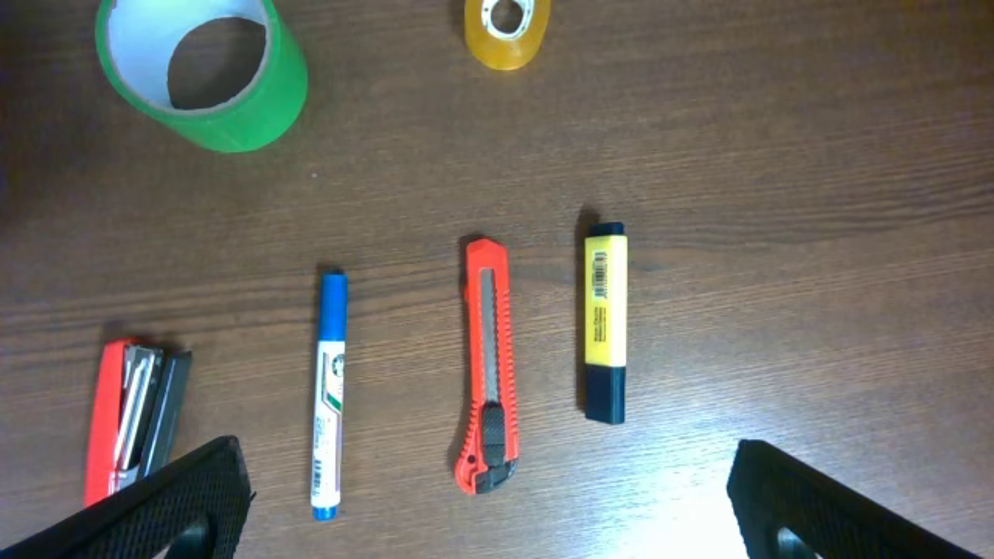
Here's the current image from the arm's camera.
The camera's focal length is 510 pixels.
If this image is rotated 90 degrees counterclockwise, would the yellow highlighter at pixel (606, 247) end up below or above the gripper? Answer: above
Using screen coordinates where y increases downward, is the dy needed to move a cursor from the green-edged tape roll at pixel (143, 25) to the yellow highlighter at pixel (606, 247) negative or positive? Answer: positive
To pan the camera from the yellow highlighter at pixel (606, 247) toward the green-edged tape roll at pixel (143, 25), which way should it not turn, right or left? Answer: right
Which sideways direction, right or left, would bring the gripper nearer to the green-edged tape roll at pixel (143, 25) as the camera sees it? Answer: left
